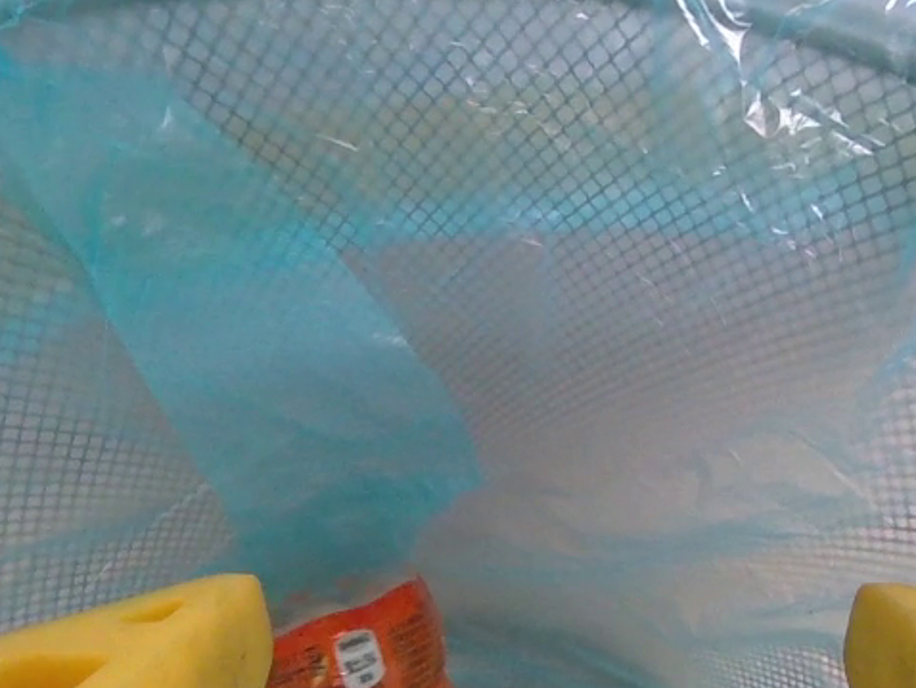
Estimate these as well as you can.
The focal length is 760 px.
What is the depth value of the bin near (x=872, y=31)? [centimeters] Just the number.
10.8
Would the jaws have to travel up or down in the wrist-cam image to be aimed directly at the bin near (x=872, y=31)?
up
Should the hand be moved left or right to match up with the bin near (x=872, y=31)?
right
